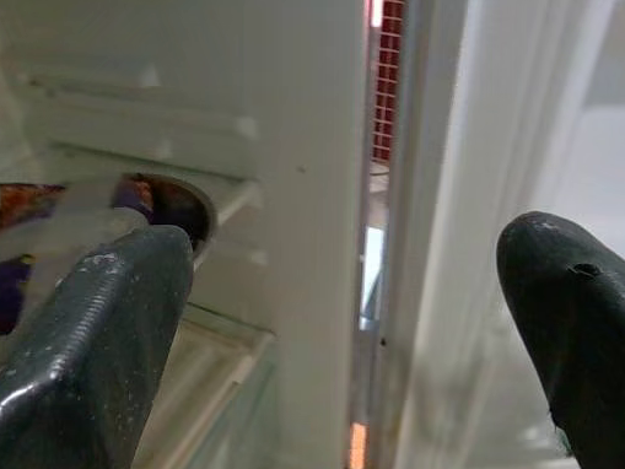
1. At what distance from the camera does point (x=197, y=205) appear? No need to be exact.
The range from the camera to point (x=197, y=205) is 0.33 m.
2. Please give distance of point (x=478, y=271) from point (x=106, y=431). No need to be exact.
A straight line from point (x=478, y=271) to point (x=106, y=431) would be 0.34 m long.
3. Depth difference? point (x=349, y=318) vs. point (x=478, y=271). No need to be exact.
The additional distance from the camera to point (x=349, y=318), beyond point (x=478, y=271), is 0.10 m.
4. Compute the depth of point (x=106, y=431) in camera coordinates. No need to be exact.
The depth of point (x=106, y=431) is 0.07 m.
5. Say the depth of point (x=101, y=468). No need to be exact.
The distance between the lens and point (x=101, y=468) is 0.07 m.
